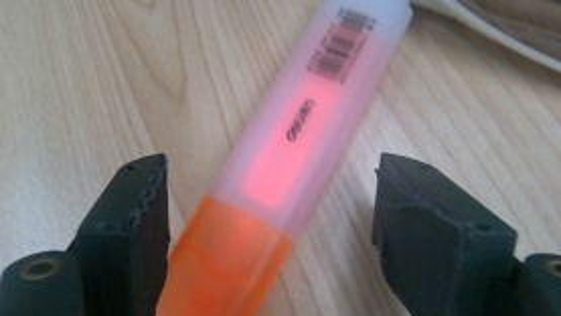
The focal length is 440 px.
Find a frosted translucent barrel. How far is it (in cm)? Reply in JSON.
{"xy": [282, 185], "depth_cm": 10.4}
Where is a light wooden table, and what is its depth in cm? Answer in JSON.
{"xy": [11, 51], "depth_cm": 15.1}
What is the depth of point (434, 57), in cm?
13.0
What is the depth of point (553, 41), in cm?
11.7
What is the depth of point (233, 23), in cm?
14.4
